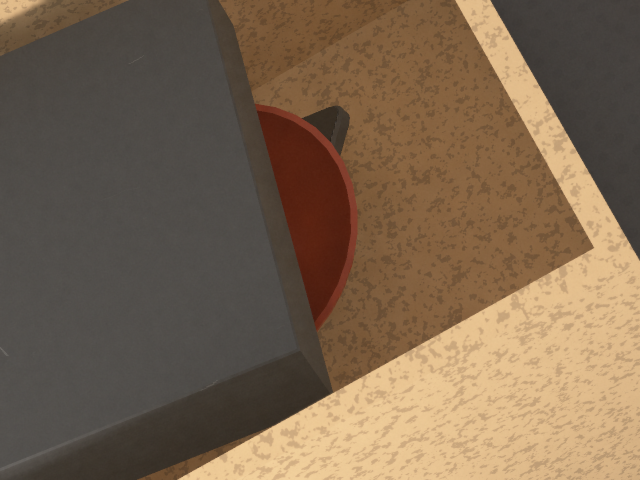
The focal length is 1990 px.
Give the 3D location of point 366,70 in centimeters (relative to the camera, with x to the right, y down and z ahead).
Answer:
(2.4, -8.6, 101.1)

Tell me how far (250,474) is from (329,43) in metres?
0.37

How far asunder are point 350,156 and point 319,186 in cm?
12.5

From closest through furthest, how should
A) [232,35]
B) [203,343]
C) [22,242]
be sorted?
[203,343] < [22,242] < [232,35]

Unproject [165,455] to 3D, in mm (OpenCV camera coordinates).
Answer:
(-61, 85, 780)

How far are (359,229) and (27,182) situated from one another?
7.81 inches

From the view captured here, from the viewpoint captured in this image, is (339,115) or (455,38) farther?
(455,38)

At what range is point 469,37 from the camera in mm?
998

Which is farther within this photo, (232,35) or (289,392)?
(232,35)

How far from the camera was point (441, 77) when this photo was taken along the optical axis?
99.5cm

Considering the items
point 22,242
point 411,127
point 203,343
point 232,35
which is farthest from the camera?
point 411,127

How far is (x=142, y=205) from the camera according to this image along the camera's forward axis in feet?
2.67

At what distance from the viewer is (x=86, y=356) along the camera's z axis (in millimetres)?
779

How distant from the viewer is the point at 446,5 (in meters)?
1.01

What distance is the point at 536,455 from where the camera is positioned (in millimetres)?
798

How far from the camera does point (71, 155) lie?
842mm

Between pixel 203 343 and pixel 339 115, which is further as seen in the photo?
pixel 339 115

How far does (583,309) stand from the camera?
70.3 centimetres

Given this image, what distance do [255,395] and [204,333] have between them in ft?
0.10

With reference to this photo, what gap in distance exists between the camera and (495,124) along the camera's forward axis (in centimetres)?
97.4

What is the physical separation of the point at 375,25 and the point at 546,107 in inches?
12.22

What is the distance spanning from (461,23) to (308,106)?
88mm

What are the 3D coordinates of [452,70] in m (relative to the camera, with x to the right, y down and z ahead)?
(0.066, -0.085, 0.994)
